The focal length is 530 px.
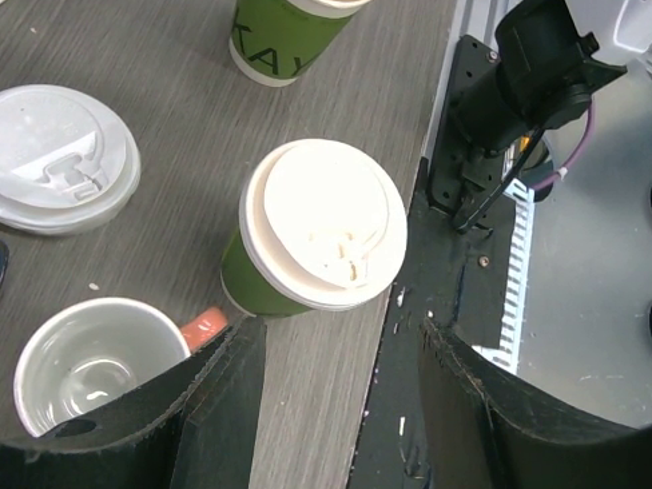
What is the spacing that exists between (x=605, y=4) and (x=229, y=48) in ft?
0.859

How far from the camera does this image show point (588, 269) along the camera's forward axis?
1.635 ft

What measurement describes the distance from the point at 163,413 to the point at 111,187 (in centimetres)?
24.7

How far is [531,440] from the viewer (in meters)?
0.059

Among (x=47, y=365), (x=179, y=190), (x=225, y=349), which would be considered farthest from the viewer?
(x=179, y=190)

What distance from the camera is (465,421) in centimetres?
8.9

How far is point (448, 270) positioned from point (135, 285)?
0.239 m

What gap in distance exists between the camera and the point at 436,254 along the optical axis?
42.6 cm

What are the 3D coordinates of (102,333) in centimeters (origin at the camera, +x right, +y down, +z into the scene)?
(-10.7, 4.3, 25.5)

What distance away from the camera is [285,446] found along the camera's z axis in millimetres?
329

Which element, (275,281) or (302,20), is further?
(302,20)

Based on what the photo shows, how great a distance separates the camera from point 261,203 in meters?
0.246

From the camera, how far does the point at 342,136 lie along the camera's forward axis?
0.425m

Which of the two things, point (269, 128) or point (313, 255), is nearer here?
point (313, 255)

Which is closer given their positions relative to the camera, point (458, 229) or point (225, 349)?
point (225, 349)

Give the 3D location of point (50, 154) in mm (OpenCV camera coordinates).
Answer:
(-153, -50, 298)

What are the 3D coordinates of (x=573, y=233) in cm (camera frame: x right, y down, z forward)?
(24.5, -1.1, 50.7)

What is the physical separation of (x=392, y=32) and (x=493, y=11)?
155 millimetres

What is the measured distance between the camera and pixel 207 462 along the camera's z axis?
0.290ft

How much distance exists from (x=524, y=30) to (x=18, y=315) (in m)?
0.373

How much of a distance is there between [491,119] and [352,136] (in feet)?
0.391

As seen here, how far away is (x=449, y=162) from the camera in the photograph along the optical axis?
1.494 feet

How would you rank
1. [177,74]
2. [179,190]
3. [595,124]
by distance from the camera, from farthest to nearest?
[595,124], [177,74], [179,190]
